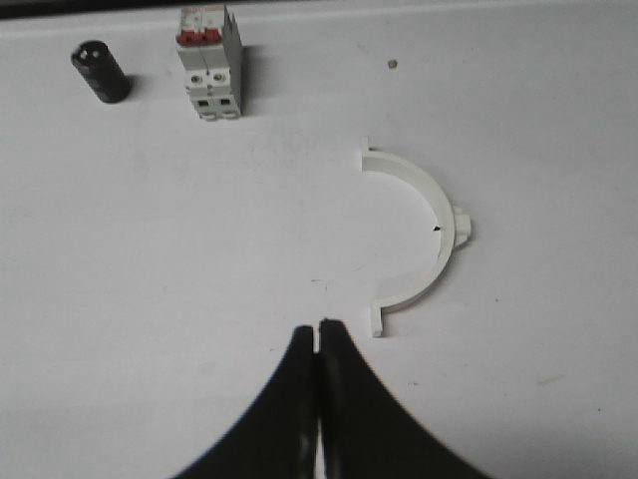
Input: Could you tell me how far apart the point at [222, 270] and the point at [103, 25] really are in mm? No need to be exact. Just the number.
Output: 281
Input: The point at [83, 430] or the point at [337, 179]: which one is farther away from the camera?
Output: point at [337, 179]
Input: I'd like the distance from the camera to the point at [598, 59]. Use mm. No need to be exact. Just the number.
Output: 411
Input: Where along the depth axis is the point at [222, 270], counting from the camera in mm? No need to be exact. Just the number.
Output: 357
Input: Straight-line distance, the point at [587, 262] to the point at [337, 179] in mm? No need to be exact. Just the number.
Output: 186
Input: Along the viewing direction, how far away is the point at [103, 25] in mm? No need to be exact. Just the number.
Output: 467
